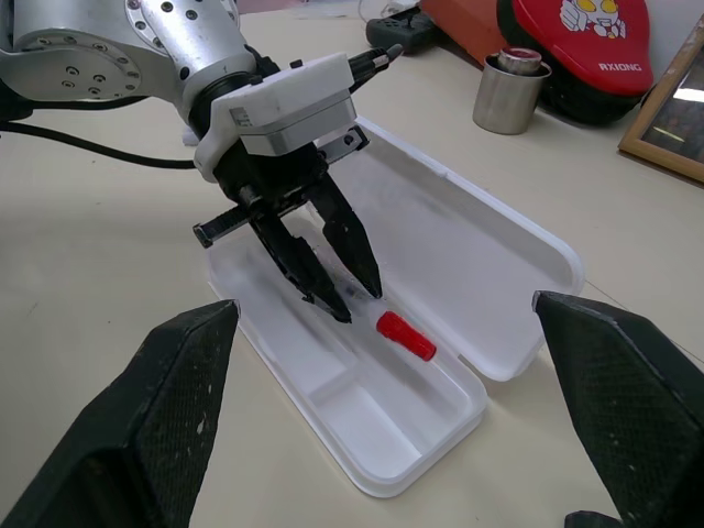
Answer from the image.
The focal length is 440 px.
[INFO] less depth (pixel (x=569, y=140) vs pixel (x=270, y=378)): pixel (x=270, y=378)
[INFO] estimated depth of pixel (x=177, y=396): 6.8 cm
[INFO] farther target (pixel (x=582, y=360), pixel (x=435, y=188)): pixel (x=435, y=188)
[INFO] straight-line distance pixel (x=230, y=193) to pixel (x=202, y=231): 2.6 cm
